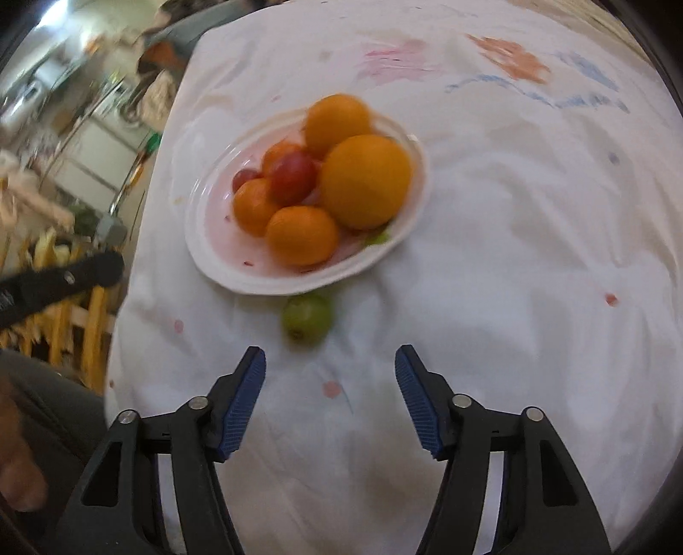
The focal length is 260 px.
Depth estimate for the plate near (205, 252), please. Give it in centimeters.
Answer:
It's 17.8 centimeters away.
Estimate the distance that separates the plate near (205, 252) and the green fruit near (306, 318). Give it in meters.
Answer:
I'd say 0.096 meters.
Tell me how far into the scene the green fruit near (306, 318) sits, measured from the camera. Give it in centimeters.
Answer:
14.4 centimeters.
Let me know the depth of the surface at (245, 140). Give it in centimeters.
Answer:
Depth: 22.4 centimeters.
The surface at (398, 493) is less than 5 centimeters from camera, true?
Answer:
no
